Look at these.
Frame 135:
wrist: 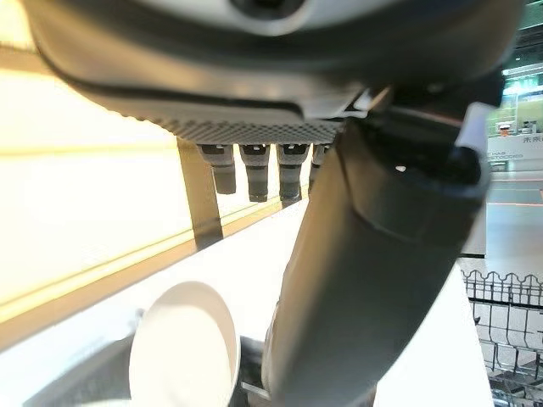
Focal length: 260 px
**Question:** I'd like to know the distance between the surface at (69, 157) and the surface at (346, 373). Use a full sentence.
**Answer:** The real-world distance between the surface at (69, 157) and the surface at (346, 373) is approximately 65.7 cm.

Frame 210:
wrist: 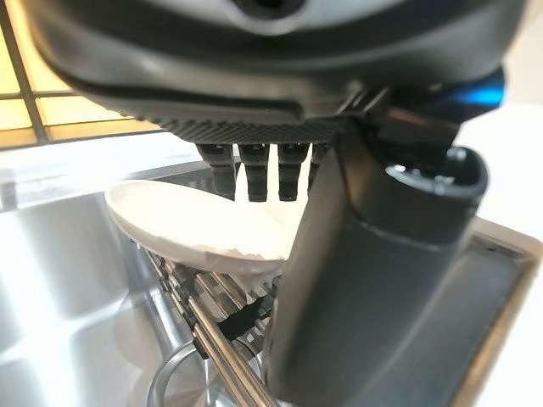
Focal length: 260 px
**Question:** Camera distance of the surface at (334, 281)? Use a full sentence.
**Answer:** The surface at (334, 281) appears at a camera distance of 5.9 cm.

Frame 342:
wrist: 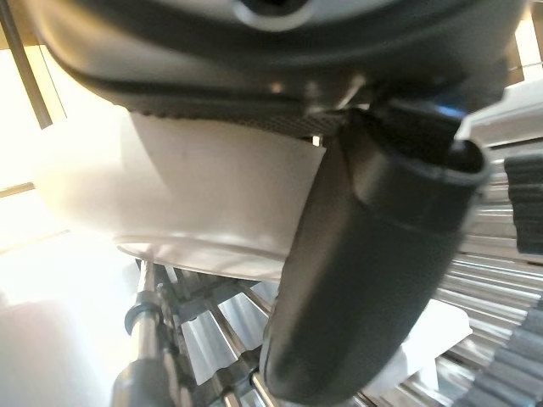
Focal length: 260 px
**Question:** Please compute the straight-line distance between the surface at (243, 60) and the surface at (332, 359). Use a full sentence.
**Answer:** Between the surface at (243, 60) and the surface at (332, 359), the distance is 6.8 cm.

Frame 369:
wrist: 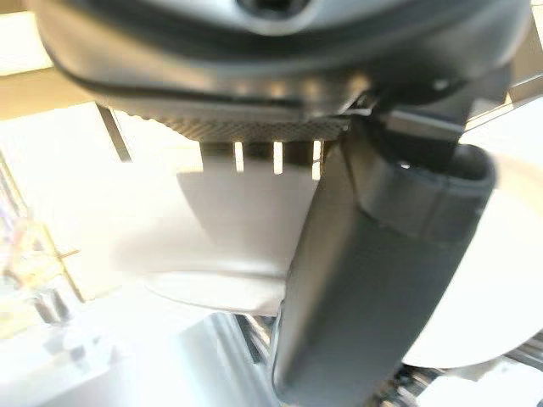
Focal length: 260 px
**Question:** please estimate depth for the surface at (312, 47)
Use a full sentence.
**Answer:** Relative to the camera, the surface at (312, 47) sits at a depth of 4.2 cm.

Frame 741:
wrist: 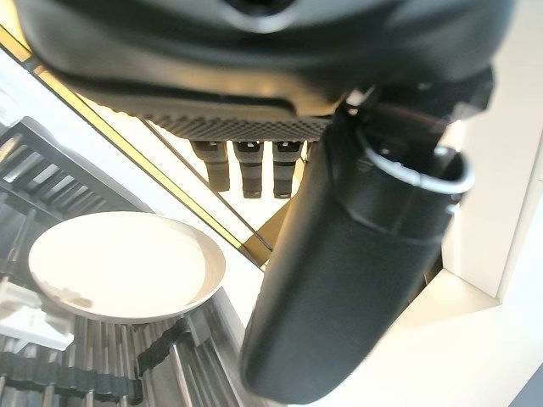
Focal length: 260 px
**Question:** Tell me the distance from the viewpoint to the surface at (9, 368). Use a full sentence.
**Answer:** The picture puts the surface at (9, 368) at a depth of 18.0 cm.

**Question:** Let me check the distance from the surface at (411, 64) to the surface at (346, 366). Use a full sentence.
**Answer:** The surface at (411, 64) and the surface at (346, 366) sit about 7.0 cm from each other.

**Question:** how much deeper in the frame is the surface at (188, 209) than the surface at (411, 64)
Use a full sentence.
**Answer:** The difference in camera distance, the surface at (188, 209) minus the surface at (411, 64), is 55.5 cm.

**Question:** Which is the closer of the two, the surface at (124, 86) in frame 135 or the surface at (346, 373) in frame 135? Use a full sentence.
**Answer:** Checking the surface at (124, 86) in frame 135 against the surface at (346, 373) in frame 135, the one with less depth is the surface at (124, 86) in frame 135.

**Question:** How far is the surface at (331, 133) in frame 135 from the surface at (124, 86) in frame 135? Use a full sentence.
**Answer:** The surface at (124, 86) in frame 135 lies at a distance from the surface at (331, 133) in frame 135 of about 4.7 cm.

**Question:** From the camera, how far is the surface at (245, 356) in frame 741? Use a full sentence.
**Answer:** Relative to the camera, the surface at (245, 356) in frame 741 sits at a depth of 8.5 cm.

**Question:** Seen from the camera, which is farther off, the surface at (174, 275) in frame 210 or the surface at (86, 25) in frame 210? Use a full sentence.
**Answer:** Between the surface at (174, 275) in frame 210 and the surface at (86, 25) in frame 210, the greater distance from the camera belongs to the surface at (174, 275) in frame 210.

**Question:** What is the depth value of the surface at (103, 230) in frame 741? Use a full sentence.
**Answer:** The distance between the lens and the surface at (103, 230) in frame 741 is 34.9 cm.

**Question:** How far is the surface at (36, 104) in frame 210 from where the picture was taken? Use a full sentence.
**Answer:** From the lens, the surface at (36, 104) in frame 210 is about 40.0 cm away.

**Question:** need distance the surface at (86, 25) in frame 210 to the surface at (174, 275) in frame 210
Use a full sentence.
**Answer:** Going straight from the surface at (86, 25) in frame 210 to the surface at (174, 275) in frame 210 covers 25.3 cm.

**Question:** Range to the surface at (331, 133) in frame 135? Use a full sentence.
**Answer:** The picture puts the surface at (331, 133) in frame 135 at a depth of 6.8 cm.

